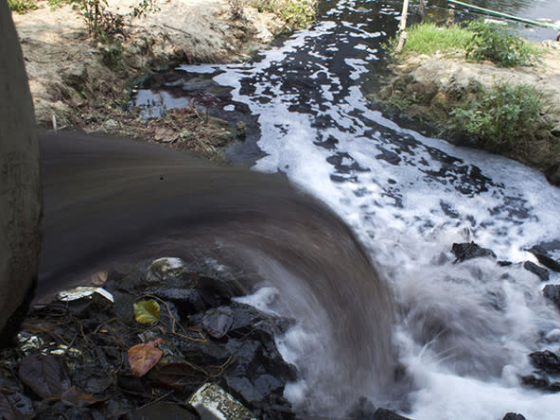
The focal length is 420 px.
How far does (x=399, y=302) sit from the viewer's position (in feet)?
12.0

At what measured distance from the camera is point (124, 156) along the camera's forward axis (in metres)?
4.74

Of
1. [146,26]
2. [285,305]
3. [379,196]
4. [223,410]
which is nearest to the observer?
[223,410]

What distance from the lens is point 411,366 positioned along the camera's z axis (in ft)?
10.1

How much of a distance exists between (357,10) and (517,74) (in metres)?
7.19

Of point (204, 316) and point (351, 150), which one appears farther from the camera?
point (351, 150)

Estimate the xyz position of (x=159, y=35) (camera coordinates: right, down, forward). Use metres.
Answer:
(-2.21, -3.21, 7.82)

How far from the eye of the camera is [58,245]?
9.94ft

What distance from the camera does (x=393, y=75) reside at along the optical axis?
8378 mm

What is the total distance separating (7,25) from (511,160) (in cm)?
597

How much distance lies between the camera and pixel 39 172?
198 cm

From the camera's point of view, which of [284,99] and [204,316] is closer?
[204,316]

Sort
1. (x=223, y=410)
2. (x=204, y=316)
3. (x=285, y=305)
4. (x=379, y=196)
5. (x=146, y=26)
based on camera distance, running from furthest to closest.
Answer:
(x=146, y=26) > (x=379, y=196) > (x=285, y=305) > (x=204, y=316) > (x=223, y=410)

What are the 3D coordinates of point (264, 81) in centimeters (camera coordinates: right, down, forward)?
(-29, -241, 794)

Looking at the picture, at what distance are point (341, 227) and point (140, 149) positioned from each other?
255 cm

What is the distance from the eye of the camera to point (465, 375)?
3047mm

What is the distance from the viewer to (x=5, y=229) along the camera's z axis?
176cm

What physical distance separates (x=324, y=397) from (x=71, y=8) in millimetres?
7965

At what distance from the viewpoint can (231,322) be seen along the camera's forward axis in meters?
2.57

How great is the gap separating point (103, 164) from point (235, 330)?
2.71 meters

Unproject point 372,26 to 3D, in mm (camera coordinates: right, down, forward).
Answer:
(2536, -5017, 11489)

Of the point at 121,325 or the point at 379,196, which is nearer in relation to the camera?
the point at 121,325

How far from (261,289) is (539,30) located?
40.4 ft
